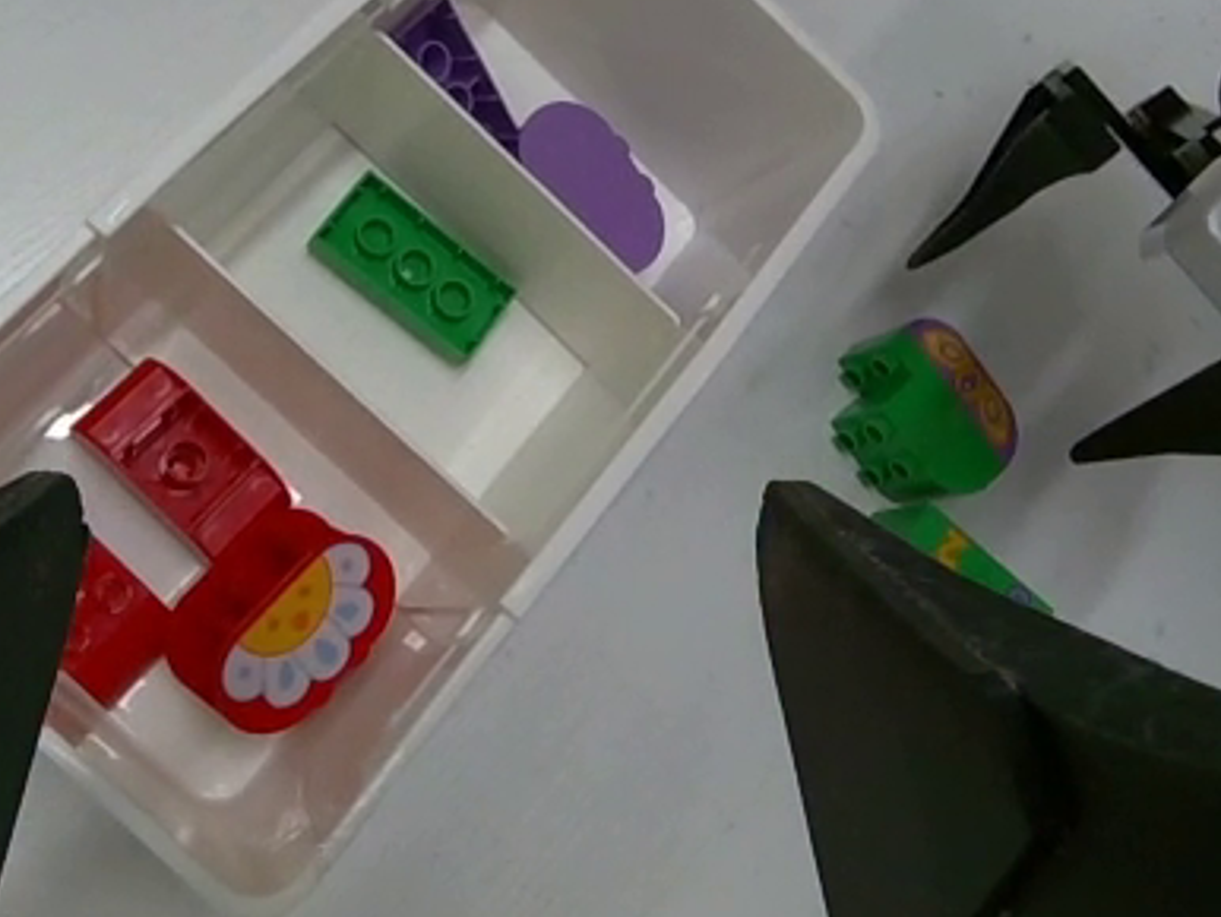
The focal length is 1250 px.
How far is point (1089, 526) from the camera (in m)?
0.495
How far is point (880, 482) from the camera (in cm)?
45.8
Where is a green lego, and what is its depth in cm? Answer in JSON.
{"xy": [378, 241], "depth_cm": 40.7}
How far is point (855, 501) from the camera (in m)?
0.461
